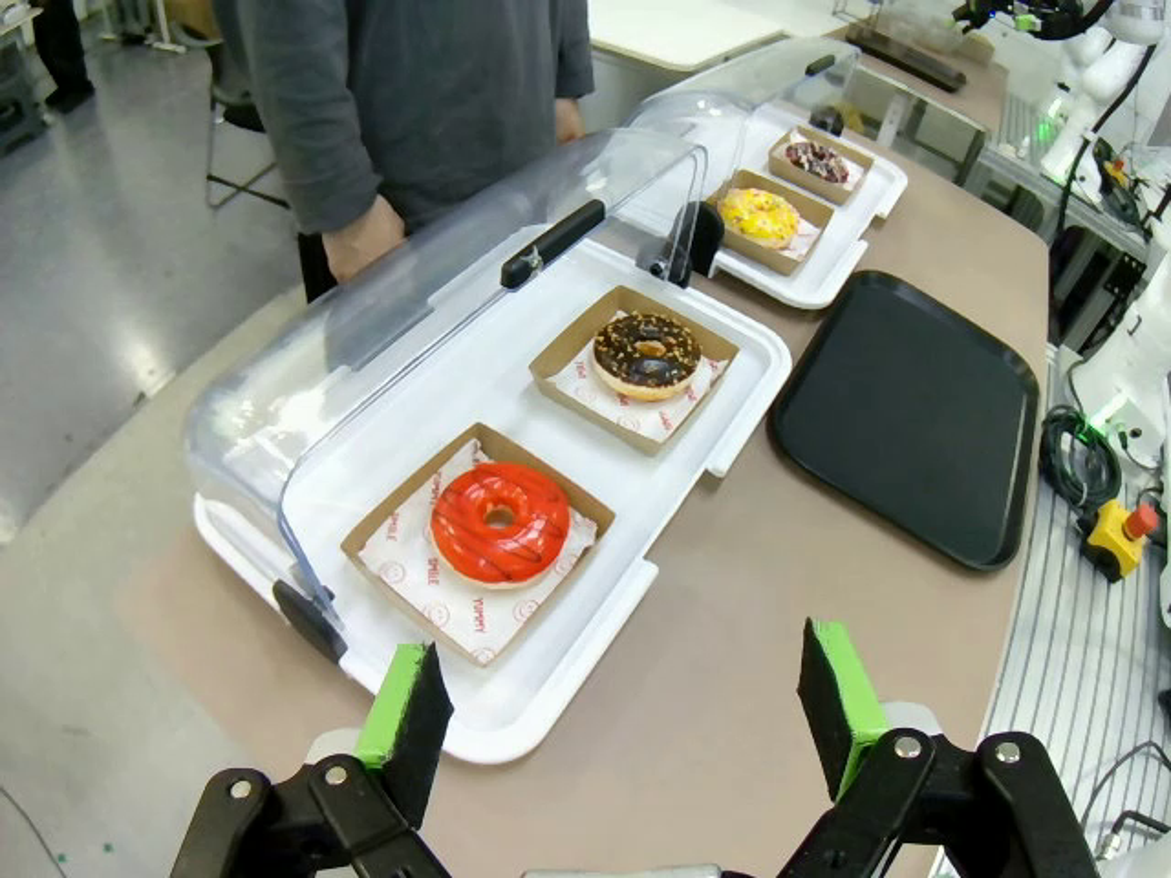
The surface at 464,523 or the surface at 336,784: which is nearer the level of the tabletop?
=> It's the surface at 464,523.
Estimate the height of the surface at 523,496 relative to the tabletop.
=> Its height is 1.7 inches.
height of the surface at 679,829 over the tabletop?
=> It's 0.0 inches up.
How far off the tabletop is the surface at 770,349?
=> Its height is 0.9 inches.
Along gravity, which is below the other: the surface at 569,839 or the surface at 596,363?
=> It's the surface at 569,839.
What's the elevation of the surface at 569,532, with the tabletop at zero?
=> Its height is 0.7 inches.
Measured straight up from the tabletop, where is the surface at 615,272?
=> Its height is 0.8 inches.
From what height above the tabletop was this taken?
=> It's 16.8 inches up.
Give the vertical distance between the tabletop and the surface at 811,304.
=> It's 1.0 inches up.
